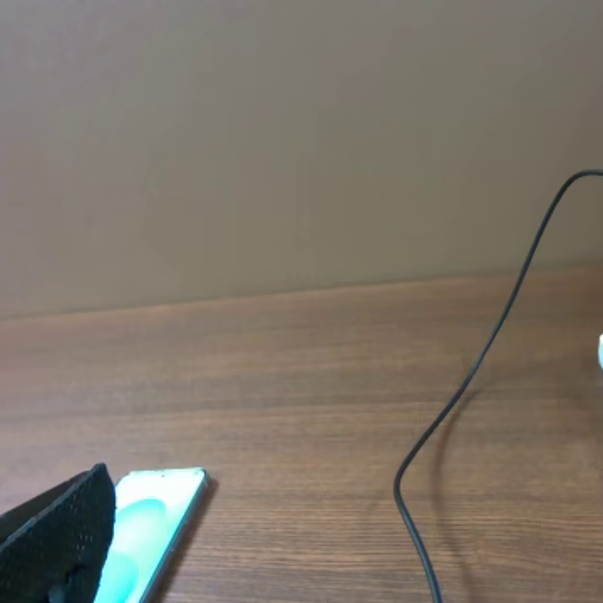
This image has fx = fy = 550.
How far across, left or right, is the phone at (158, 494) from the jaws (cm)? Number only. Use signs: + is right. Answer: -14.8
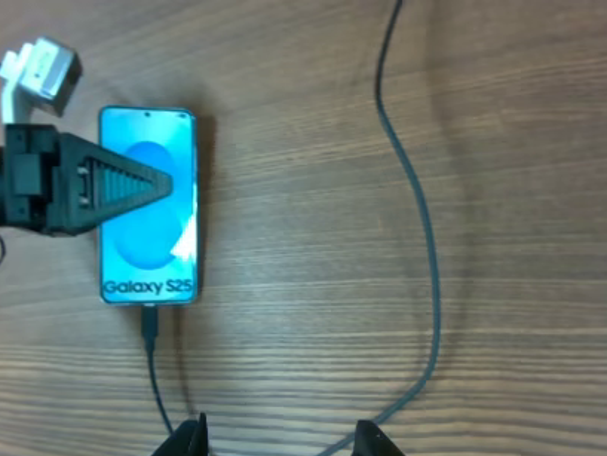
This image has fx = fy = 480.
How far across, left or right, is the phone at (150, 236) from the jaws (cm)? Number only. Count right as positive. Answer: -9.7
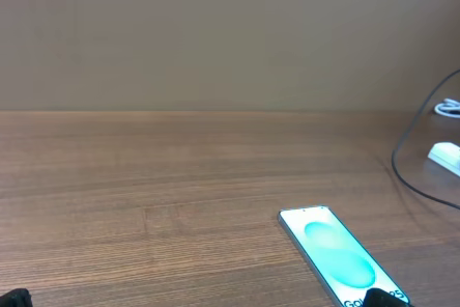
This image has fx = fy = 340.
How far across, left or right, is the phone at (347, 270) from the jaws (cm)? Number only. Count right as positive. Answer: 14.6
